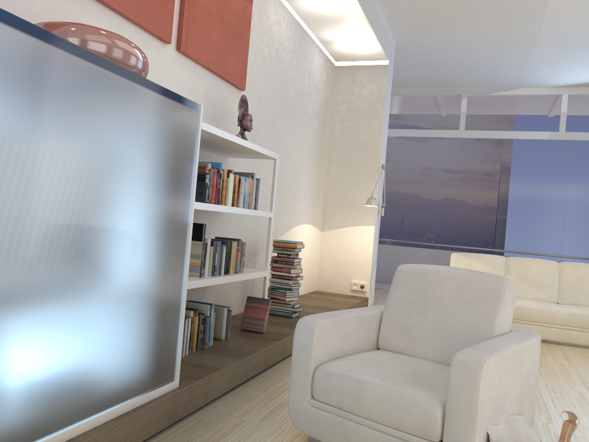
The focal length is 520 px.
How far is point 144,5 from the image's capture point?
3074mm

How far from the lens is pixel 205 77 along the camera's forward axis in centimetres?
386

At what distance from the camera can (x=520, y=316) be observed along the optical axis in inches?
217

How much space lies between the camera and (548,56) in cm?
700

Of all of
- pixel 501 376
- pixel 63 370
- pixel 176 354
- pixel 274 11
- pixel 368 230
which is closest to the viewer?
pixel 63 370

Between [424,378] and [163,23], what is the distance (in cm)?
259

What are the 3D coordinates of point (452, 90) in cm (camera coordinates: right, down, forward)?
(271, -225, 889)

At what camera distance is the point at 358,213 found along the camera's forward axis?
675cm

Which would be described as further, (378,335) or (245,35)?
(245,35)

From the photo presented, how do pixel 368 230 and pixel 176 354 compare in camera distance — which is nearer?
pixel 176 354

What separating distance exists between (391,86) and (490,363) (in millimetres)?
5555

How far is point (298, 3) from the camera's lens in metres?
5.21

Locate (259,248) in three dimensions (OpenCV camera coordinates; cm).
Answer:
(-34, 27, 504)

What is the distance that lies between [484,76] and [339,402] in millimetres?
7140

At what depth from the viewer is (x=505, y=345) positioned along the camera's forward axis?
2181 millimetres

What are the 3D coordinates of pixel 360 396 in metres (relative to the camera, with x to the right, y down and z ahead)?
(0.28, 0.75, 2.21)

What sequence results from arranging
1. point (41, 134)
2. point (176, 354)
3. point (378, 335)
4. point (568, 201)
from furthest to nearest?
point (568, 201) > point (378, 335) > point (176, 354) > point (41, 134)

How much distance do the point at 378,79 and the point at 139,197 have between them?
520 cm

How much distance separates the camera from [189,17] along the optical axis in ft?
11.6

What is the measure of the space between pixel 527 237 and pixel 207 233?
20.5 feet

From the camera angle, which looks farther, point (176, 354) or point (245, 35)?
point (245, 35)

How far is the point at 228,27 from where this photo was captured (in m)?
4.04

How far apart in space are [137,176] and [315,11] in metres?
3.91
